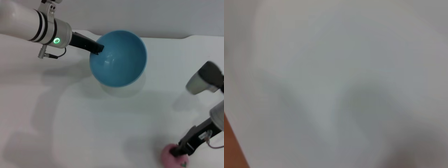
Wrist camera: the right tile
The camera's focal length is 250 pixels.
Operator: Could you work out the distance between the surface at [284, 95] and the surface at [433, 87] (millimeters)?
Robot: The straight-line distance between the surface at [284, 95] and the surface at [433, 87] is 152 mm.
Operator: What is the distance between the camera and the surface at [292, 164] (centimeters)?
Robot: The camera is separated from the surface at [292, 164] by 25 cm.
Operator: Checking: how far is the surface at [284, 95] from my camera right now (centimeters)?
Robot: The depth of the surface at [284, 95] is 27 cm.
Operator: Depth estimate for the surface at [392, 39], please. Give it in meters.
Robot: The surface at [392, 39] appears at a camera distance of 0.23 m.
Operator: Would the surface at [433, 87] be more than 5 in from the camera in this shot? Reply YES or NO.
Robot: YES
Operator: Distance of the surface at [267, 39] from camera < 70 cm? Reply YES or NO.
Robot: YES
